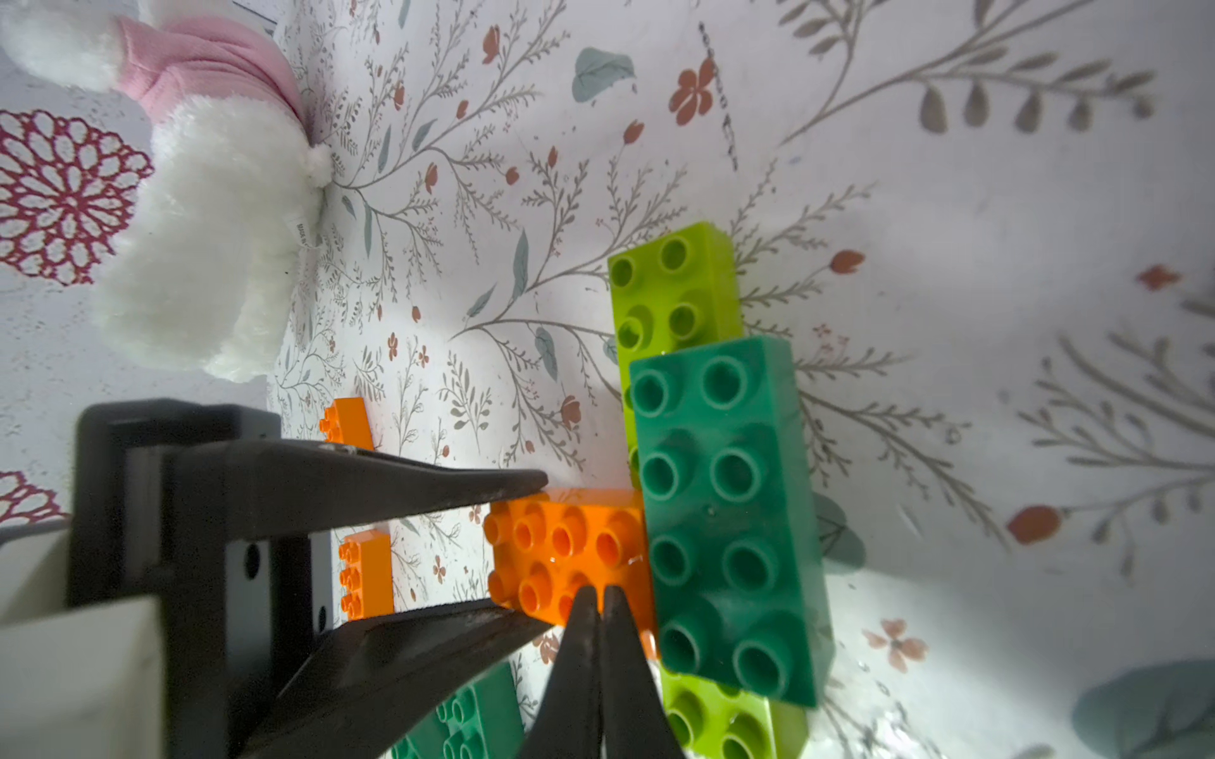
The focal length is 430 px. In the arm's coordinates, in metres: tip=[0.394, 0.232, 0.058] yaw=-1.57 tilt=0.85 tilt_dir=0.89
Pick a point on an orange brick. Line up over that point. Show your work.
Orange brick: pixel (565, 546)
Going straight down, the gripper lands at: (707, 553)
Gap right in the image ≈ -0.014 m
Gap up in the image ≈ 0.010 m
Image right, in the arm's axes = (cos(yaw), sin(yaw)) = (cos(-1.57), sin(-1.57)) = (0.001, -1.000)
Image up, in the arm's axes = (-sin(yaw), cos(yaw)) = (1.000, 0.001)
Move = gap right × image right + gap up × image up = -0.014 × (0.001, -1.000) + 0.010 × (1.000, 0.001) = (0.010, 0.014) m
New position = tip + move = (0.394, 0.232) + (0.010, 0.014) = (0.404, 0.246) m
Distance to move = √(0.010² + 0.014²) = 0.017 m
Lined up before the move (within 0.02 m)? 0.017 < 0.02, so yes
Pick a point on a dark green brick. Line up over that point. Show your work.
Dark green brick: pixel (723, 513)
Going straight down, the gripper lands at: (707, 553)
Gap right in the image ≈ 0.027 m
Gap up in the image ≈ 0.025 m
Image right, in the arm's axes = (cos(yaw), sin(yaw)) = (cos(-1.57), sin(-1.57)) = (0.001, -1.000)
Image up, in the arm's axes = (-sin(yaw), cos(yaw)) = (1.000, 0.001)
Move = gap right × image right + gap up × image up = 0.027 × (0.001, -1.000) + 0.025 × (1.000, 0.001) = (0.025, -0.027) m
New position = tip + move = (0.394, 0.232) + (0.025, -0.027) = (0.419, 0.205) m
Distance to move = √(0.025² + (-0.027)²) = 0.037 m
Lined up before the move (within 0.02 m)? 0.037 ≥ 0.02, so no
